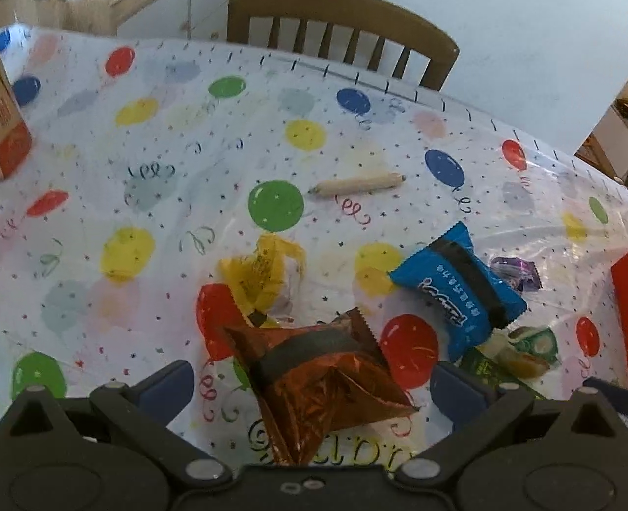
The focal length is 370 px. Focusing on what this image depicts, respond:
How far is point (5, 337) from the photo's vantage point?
174 mm

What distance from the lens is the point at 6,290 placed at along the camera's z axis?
0.619 ft

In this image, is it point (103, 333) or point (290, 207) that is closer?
point (103, 333)

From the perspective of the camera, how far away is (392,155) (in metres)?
0.338

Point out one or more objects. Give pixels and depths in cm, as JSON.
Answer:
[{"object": "long sausage stick", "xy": [357, 185], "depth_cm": 29.3}, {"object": "orange-brown foil packet", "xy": [322, 376], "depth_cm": 15.6}, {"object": "wooden chair", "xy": [343, 11], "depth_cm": 58.7}, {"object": "balloon-print tablecloth", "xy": [136, 180], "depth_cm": 26.7}]

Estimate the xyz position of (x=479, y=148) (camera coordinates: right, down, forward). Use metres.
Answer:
(0.191, -0.126, 0.382)

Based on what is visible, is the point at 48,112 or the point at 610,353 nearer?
the point at 610,353

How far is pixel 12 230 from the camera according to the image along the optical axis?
0.213 m

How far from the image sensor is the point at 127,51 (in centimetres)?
35.6

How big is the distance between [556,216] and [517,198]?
0.058 metres

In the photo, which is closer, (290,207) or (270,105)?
(290,207)

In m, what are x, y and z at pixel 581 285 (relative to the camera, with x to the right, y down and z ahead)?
(0.270, 0.025, 0.298)

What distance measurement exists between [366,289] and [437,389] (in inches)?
5.13

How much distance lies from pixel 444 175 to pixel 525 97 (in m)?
0.952

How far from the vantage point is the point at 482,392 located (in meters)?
0.093

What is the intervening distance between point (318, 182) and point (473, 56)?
94.0cm

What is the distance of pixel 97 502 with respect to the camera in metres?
0.043

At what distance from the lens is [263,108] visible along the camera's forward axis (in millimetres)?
344
